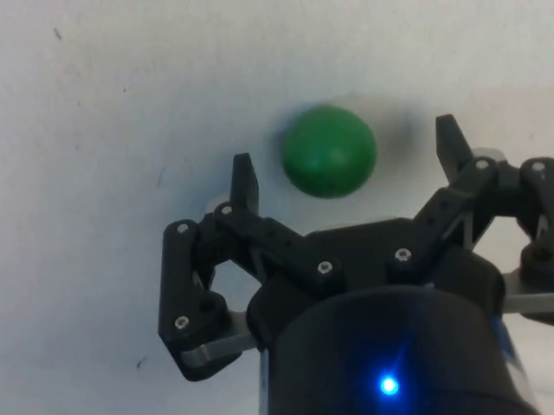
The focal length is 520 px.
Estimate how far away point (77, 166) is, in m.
0.268
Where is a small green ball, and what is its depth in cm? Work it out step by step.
Position in the image: (330, 147)
Endpoints: (296, 186), (361, 120)
Span in pixels = sqrt((361 - 296)^2 + (186 - 120)^2) = 93 px
Real span: about 4.2 cm
Depth = focal length * real span / span in pixels = 520 * 4.2 / 93 = 23.5 cm
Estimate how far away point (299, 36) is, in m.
0.230
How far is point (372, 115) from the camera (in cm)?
26.0
